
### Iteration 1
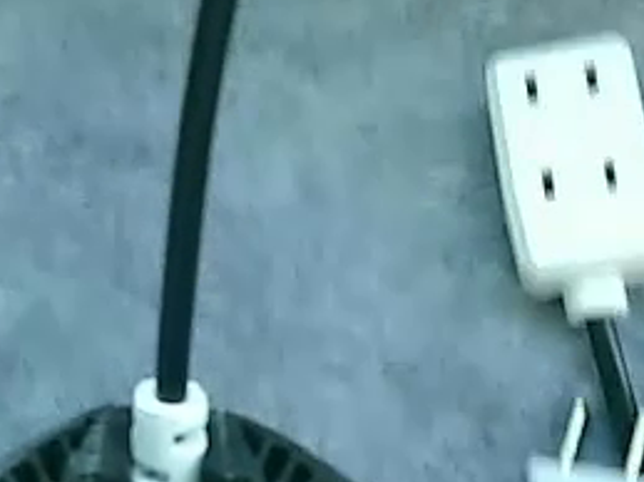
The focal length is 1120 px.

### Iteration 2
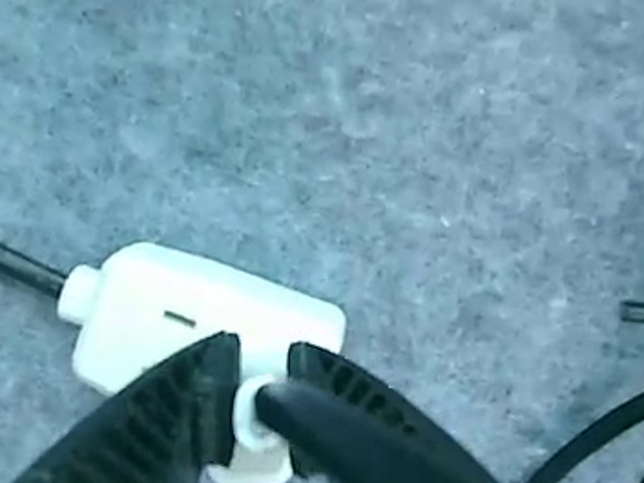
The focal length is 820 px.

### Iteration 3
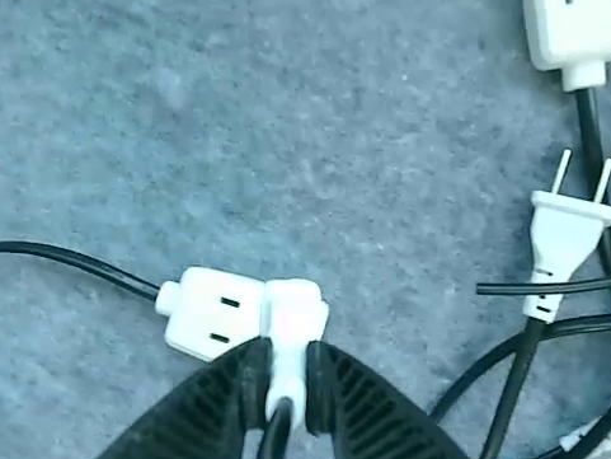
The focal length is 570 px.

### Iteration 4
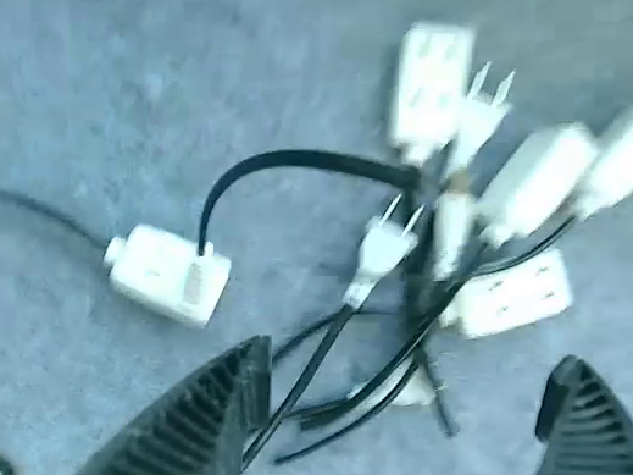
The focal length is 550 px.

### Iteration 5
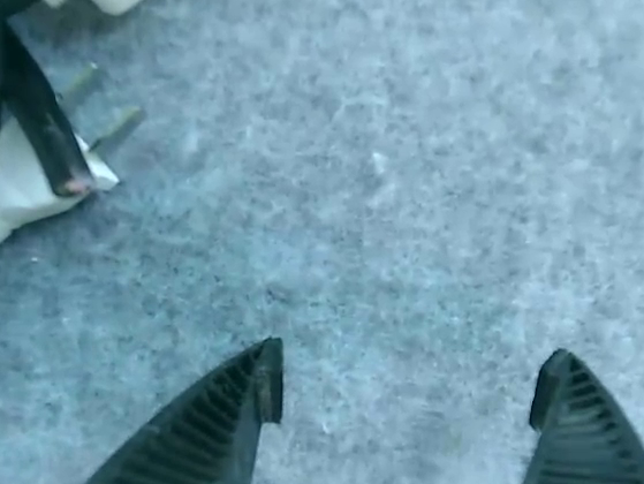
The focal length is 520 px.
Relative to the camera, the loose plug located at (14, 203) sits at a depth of eleven centimetres.
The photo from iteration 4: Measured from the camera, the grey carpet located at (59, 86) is twenty-six centimetres away.
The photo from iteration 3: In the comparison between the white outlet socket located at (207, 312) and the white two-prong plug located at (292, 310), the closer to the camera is the white two-prong plug.
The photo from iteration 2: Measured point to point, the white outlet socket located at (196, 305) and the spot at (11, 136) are six centimetres apart.
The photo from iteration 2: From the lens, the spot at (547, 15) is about fifteen centimetres away.
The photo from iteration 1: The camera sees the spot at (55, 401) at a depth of twenty-five centimetres.
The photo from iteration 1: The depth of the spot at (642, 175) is twenty-three centimetres.
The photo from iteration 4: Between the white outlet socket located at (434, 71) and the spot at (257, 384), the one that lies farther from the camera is the white outlet socket located at (434, 71).
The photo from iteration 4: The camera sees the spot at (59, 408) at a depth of twenty-seven centimetres.
